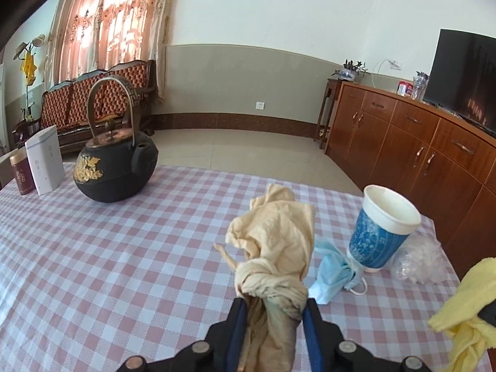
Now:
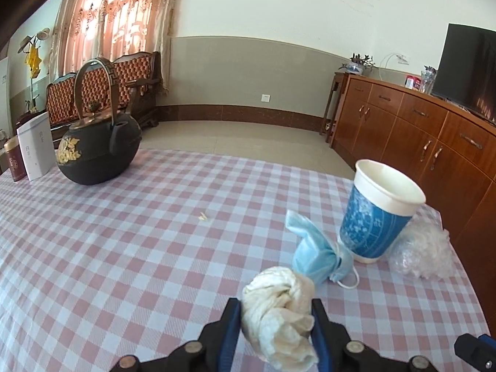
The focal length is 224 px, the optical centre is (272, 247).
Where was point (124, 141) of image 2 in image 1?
[145, 161]
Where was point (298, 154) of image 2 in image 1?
[294, 161]
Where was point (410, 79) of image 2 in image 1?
[402, 85]
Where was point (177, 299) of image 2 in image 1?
[221, 312]
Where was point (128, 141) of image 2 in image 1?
[148, 161]
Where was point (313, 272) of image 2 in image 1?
[335, 284]
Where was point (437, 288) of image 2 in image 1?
[431, 291]
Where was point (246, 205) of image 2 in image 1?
hidden
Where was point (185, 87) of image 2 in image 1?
[180, 96]
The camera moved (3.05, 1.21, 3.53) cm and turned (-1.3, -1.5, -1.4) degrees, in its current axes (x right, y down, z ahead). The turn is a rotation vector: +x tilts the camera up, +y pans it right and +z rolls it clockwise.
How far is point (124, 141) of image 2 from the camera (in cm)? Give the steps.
Match in image 1: (145, 161)
Lens distortion: too large to triangulate
Estimated depth ≈ 22.9 cm
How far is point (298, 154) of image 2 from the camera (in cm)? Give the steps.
Match in image 1: (294, 161)
Lens distortion: too large to triangulate
Estimated depth ≈ 166.1 cm
